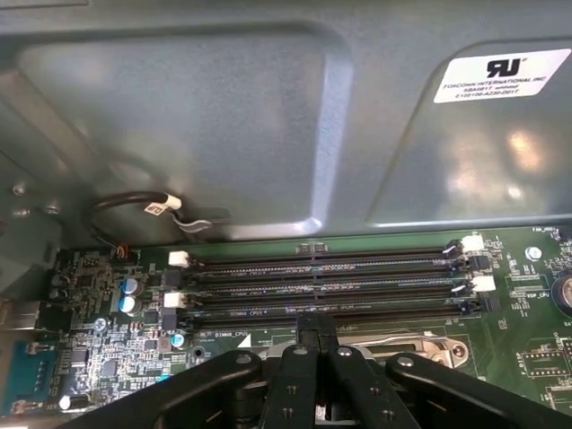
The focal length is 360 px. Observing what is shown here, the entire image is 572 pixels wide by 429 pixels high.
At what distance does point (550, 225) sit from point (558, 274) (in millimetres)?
27

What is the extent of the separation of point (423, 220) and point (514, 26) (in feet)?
0.378

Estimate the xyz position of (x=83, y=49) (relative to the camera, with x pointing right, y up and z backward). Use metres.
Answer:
(-0.048, 0.039, -0.083)

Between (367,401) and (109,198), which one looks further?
(109,198)

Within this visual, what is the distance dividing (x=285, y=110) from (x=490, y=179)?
0.097 metres

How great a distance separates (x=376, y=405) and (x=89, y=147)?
0.115 metres

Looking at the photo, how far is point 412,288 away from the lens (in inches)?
7.09

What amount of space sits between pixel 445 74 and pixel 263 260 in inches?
4.97

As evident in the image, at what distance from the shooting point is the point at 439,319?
17.5 cm

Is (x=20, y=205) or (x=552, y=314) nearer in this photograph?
(x=20, y=205)

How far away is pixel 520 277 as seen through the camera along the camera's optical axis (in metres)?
0.183

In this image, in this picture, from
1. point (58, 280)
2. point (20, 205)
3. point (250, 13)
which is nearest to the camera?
point (250, 13)

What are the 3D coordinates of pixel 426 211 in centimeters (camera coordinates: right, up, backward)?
(6.9, 0.2, -17.4)

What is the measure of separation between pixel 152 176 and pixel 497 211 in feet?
0.542

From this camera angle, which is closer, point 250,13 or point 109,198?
point 250,13

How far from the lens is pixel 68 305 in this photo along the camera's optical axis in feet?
0.594

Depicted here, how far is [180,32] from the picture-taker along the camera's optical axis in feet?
0.262

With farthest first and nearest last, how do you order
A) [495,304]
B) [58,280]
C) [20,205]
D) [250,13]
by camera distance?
[58,280]
[495,304]
[20,205]
[250,13]

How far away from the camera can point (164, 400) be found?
0.084m

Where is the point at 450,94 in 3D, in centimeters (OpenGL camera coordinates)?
(4.6, 3.4, -10.0)

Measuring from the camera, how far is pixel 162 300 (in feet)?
0.549

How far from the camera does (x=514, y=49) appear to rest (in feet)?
0.283

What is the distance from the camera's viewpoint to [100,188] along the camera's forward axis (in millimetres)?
140
